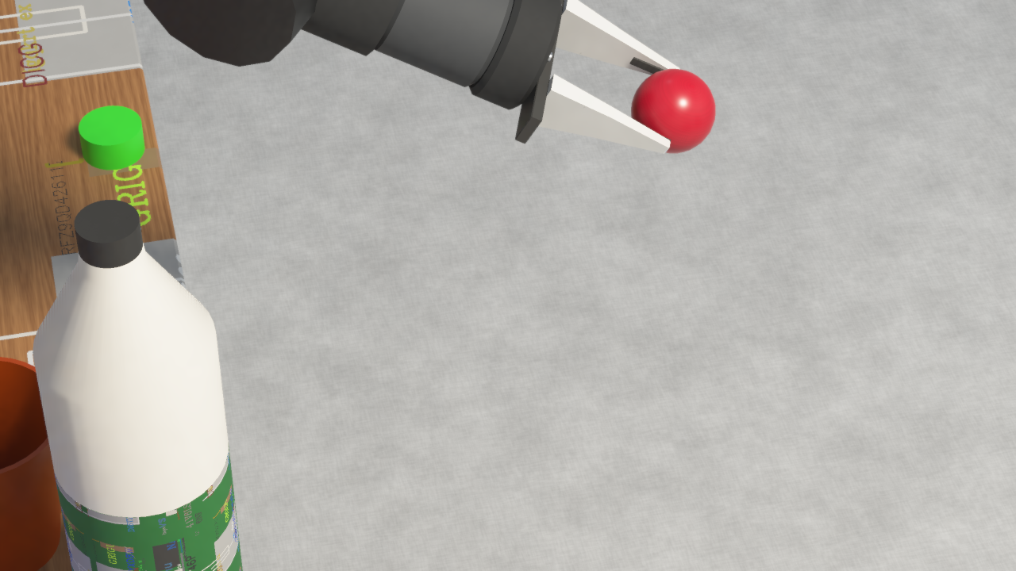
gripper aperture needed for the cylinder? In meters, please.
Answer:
0.04
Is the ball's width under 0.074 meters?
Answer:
Yep.
